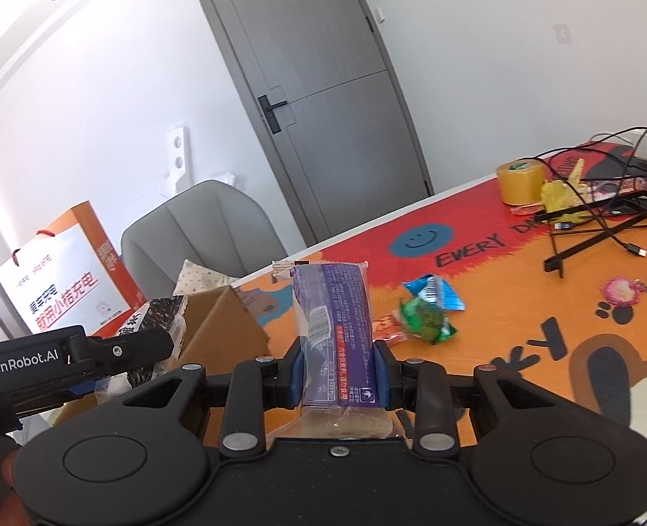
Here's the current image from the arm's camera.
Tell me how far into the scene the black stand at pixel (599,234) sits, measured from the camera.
Maybe 27.7 cm.

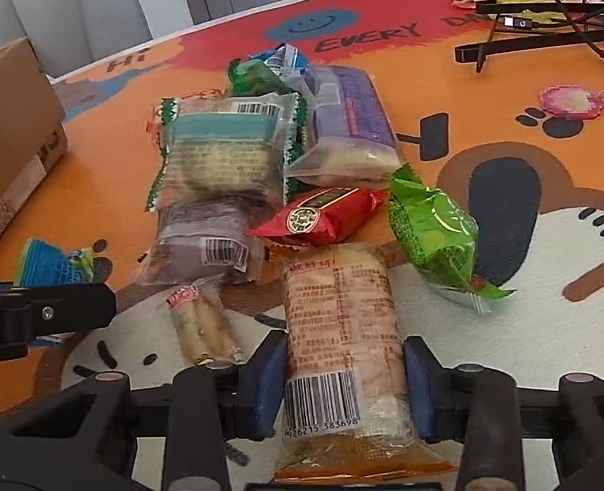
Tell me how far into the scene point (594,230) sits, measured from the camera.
Maybe 19.2 cm.

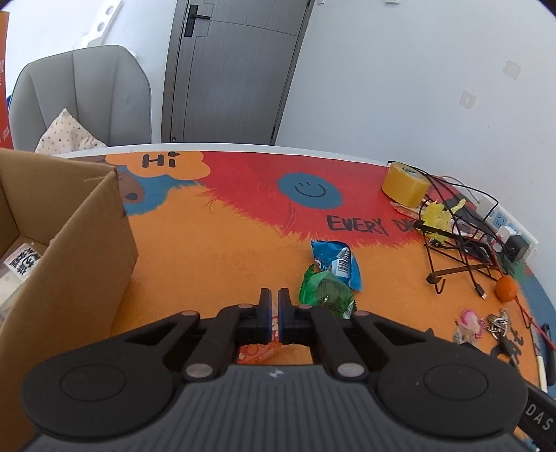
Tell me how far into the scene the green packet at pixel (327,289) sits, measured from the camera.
Maybe 18.7 cm.

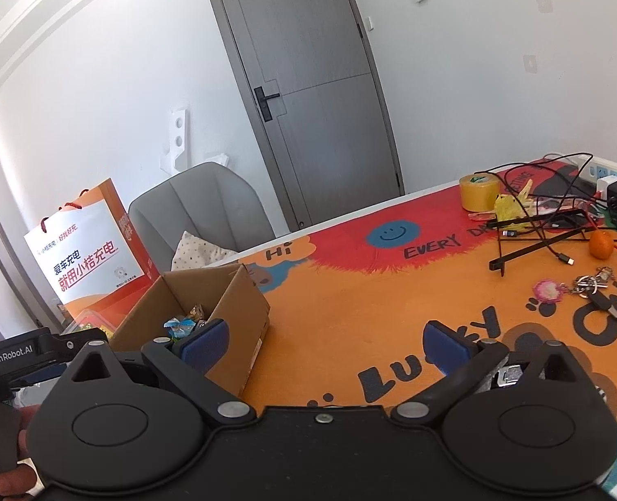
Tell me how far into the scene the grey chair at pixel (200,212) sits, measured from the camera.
Maybe 101.1 cm.

